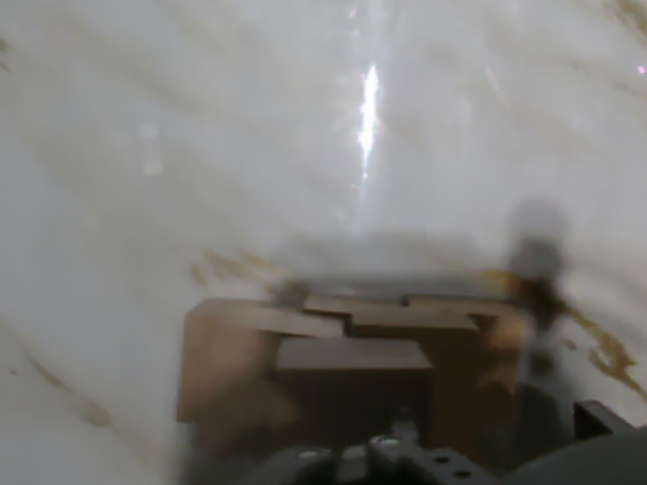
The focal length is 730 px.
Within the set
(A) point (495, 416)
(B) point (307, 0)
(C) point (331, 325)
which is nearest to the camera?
(C) point (331, 325)

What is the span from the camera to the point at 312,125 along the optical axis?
0.363m

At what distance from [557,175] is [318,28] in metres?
0.139

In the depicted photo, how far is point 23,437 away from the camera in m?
0.376

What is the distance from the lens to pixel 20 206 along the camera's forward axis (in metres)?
0.367

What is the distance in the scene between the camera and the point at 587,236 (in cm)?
36.4

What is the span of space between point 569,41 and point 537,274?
117 mm

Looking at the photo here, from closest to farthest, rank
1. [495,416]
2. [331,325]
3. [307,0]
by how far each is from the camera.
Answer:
[331,325] → [495,416] → [307,0]

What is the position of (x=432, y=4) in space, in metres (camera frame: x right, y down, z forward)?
(0.053, -0.116, 0.358)

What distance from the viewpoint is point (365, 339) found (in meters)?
0.263

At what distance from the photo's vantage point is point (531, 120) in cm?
36.1

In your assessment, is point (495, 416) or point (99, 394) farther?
point (99, 394)

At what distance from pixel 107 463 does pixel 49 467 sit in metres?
0.029

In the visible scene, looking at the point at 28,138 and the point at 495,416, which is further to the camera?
the point at 28,138

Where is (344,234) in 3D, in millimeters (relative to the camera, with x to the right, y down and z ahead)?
(11, -4, 366)

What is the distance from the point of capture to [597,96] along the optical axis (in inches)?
14.15

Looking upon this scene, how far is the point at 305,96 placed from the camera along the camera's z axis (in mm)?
362

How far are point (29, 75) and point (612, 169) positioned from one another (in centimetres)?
28.8

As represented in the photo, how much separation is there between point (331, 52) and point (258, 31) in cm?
3.7

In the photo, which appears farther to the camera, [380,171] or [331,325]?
[380,171]

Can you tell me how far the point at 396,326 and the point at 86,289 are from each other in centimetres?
17.5

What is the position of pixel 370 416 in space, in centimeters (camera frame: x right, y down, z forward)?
(1.4, 5.3, 22.2)

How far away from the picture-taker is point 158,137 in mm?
364
